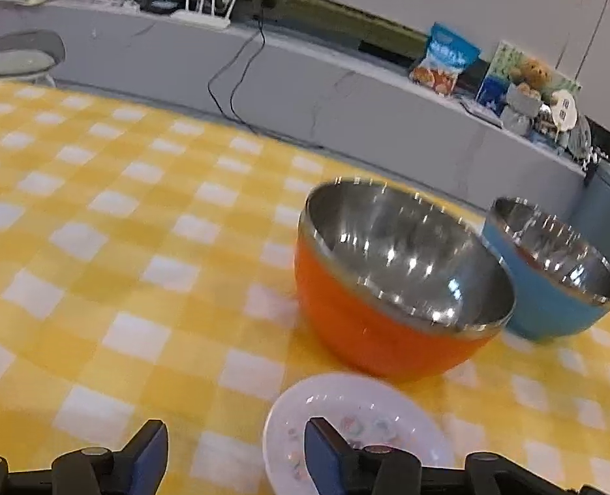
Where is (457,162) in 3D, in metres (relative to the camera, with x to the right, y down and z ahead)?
(0.515, -0.294, 1.560)

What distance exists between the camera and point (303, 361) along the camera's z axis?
246 mm

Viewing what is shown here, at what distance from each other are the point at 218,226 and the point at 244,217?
2.7cm

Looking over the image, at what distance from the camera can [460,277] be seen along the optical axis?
0.903 ft

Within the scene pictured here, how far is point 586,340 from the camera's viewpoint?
0.371 meters

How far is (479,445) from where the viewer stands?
23.6 cm

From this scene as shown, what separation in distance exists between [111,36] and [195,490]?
1.606 metres

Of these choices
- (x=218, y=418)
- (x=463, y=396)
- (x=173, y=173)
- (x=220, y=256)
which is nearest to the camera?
(x=218, y=418)

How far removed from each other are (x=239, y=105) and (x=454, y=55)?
30.39 inches

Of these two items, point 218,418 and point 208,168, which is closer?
point 218,418

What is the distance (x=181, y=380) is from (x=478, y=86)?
1731mm

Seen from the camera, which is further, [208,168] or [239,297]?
[208,168]

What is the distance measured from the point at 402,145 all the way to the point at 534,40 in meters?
0.685

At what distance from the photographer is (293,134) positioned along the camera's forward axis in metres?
1.574

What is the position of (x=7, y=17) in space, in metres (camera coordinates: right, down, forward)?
(-1.023, -0.885, 1.377)

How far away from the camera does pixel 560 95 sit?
1.548 meters

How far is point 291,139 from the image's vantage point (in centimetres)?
155.3

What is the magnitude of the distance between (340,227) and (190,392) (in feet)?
0.397

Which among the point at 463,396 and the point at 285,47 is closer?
the point at 463,396

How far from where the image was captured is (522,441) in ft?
0.818

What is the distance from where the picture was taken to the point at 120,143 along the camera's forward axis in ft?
1.257

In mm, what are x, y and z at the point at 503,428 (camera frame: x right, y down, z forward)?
(119, 100, 253)

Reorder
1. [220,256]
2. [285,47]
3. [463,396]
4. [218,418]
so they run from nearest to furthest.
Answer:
1. [218,418]
2. [463,396]
3. [220,256]
4. [285,47]
